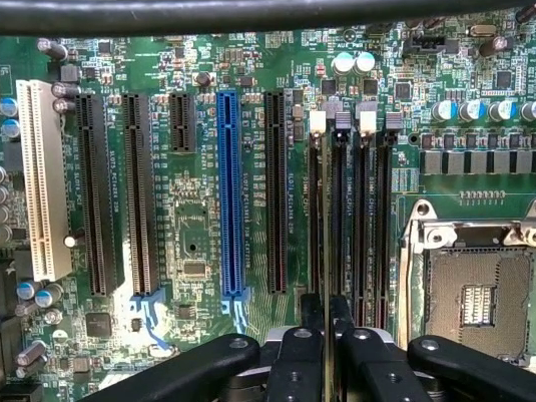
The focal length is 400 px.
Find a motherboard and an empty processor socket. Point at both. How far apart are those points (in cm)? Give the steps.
Motherboard: pixel (193, 229), depth ≈ 18.5 cm
Empty processor socket: pixel (479, 295), depth ≈ 18.8 cm
Gap across the image ≈ 14.0 cm
Depth gap = 18.8 − 18.5 = 0.3 cm
Straight-line distance = √(gap across the image² + depth gap²) = √(14.0² + 0.3²) = 14.0 cm
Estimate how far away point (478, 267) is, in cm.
18.6
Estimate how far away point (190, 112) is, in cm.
17.2
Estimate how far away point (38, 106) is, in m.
0.162
